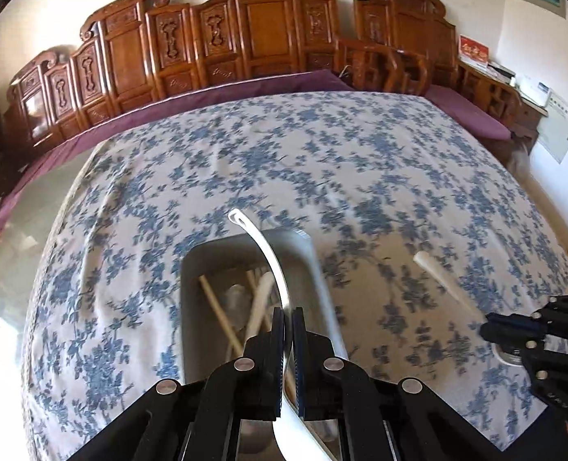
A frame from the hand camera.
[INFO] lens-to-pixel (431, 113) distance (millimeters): 557
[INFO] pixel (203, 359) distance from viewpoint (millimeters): 197
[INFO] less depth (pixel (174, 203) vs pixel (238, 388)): pixel (238, 388)
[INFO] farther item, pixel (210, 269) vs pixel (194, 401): pixel (210, 269)
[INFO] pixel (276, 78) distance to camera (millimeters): 1023
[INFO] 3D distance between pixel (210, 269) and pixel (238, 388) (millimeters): 192
